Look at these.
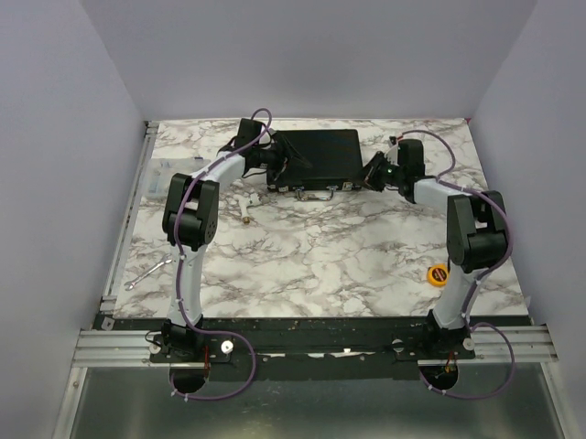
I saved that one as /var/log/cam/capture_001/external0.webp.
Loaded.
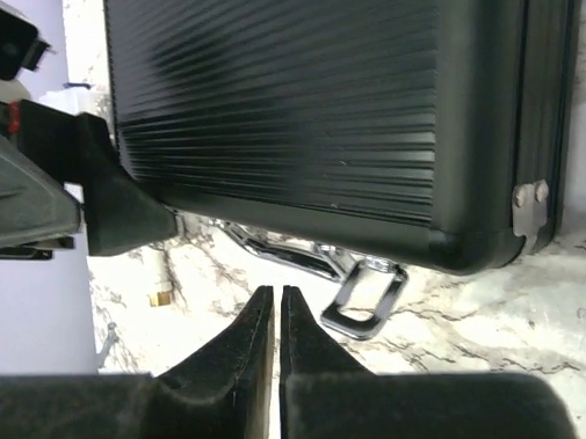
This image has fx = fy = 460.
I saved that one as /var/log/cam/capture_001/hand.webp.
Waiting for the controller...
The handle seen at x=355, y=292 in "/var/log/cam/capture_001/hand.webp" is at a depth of 24.8 centimetres.
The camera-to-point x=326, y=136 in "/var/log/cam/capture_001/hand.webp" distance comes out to 15.9 centimetres.
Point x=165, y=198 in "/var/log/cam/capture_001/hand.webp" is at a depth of 27.6 centimetres.
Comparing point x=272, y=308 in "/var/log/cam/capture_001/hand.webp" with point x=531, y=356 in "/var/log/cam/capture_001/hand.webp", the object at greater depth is point x=531, y=356 in "/var/log/cam/capture_001/hand.webp".
